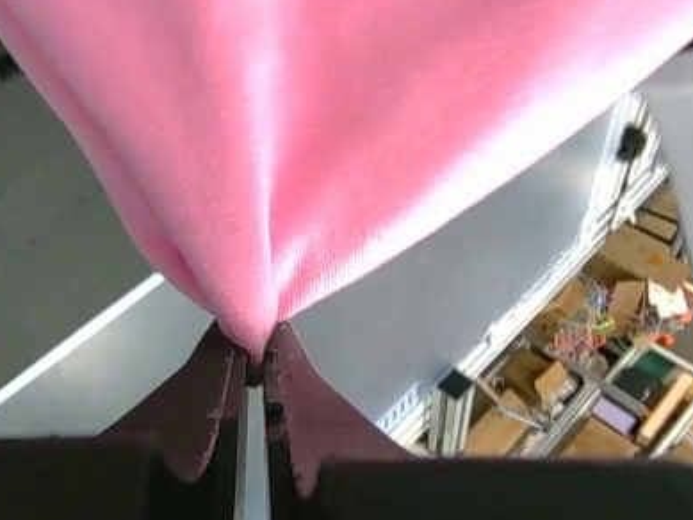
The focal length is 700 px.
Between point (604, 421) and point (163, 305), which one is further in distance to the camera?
point (604, 421)

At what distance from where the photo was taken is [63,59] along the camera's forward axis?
0.126m

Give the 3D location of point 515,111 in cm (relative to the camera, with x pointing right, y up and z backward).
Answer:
(3.6, 3.2, -15.5)

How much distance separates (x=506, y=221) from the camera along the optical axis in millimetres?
623

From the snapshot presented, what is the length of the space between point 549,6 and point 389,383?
0.479 metres

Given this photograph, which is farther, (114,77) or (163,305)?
(163,305)

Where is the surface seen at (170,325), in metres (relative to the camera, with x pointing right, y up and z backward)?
(-0.090, -0.033, -0.347)

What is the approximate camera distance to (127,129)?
125mm

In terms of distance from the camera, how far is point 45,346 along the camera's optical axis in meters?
0.288

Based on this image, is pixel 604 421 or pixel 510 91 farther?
pixel 604 421

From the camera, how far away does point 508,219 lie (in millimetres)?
624

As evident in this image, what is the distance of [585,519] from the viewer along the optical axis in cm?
3.4

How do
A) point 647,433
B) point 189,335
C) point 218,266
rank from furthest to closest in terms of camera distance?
point 647,433, point 189,335, point 218,266

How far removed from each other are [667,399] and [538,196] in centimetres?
285.2

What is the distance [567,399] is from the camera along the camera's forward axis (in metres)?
3.191

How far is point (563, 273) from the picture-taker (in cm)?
84.5

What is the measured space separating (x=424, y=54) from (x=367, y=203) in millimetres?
38

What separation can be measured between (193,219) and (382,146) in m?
0.043

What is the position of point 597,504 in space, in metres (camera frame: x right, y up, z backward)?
(0.012, -0.012, -0.034)

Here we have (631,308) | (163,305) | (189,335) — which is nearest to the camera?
(163,305)

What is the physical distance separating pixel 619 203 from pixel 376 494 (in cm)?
89.7

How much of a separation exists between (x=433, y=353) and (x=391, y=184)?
1.731 feet

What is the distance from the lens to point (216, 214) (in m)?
0.124
